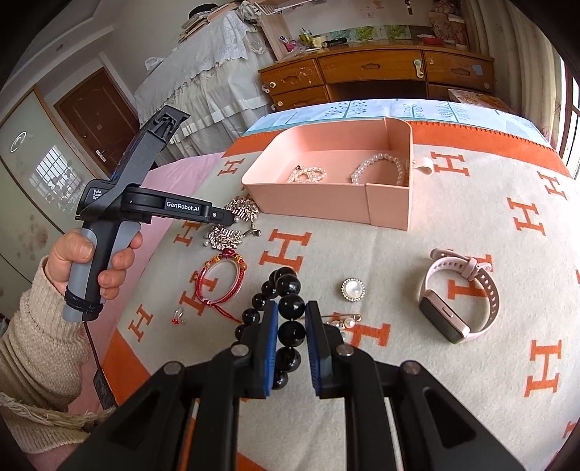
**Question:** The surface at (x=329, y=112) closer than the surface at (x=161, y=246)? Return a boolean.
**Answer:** false

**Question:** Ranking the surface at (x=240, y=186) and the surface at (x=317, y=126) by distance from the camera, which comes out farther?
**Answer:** the surface at (x=240, y=186)

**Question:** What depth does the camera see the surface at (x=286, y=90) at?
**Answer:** ~0.972 m

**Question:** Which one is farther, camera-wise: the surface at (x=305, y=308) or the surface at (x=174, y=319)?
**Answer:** the surface at (x=174, y=319)

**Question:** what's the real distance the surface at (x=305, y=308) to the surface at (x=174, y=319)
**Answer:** ~0.173 m

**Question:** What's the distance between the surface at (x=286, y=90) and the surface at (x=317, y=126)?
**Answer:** ~0.995 m

